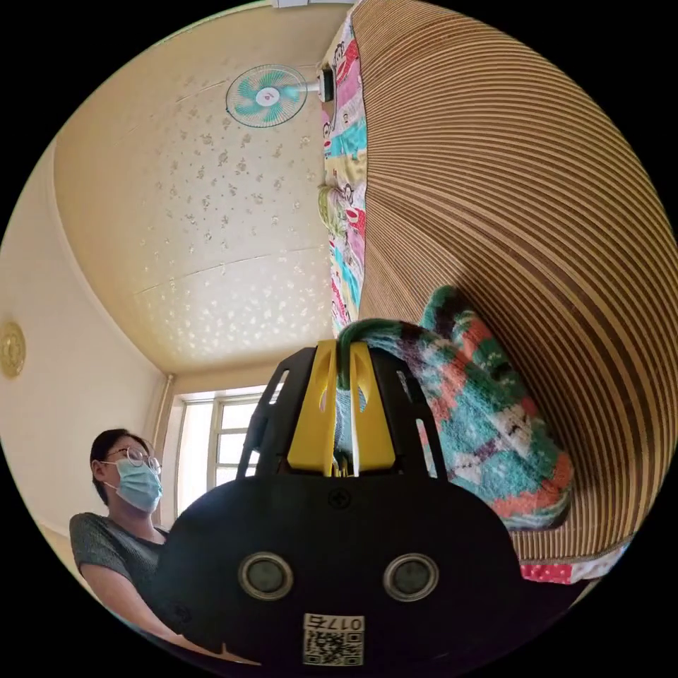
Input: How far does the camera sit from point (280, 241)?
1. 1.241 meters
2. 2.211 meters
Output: 1. 1.241 meters
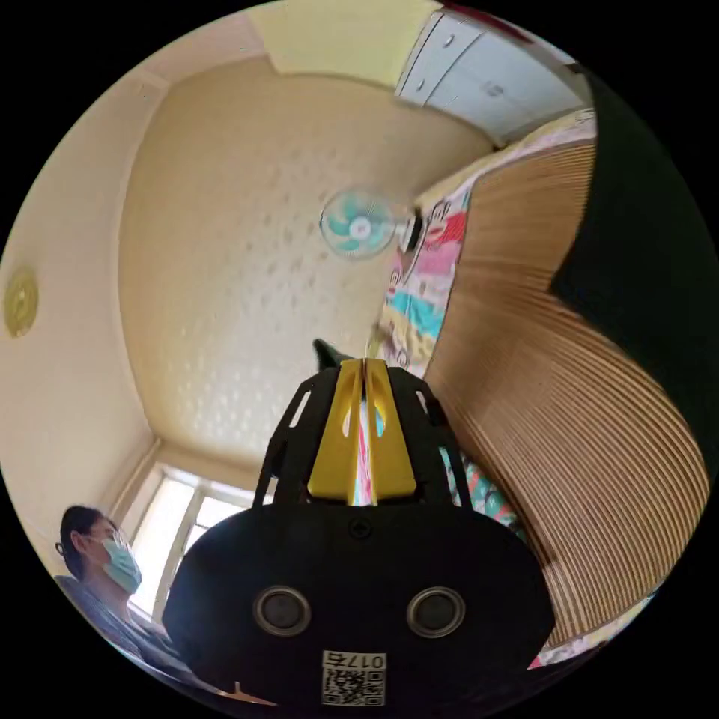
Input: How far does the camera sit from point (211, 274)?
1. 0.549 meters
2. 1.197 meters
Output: 2. 1.197 meters
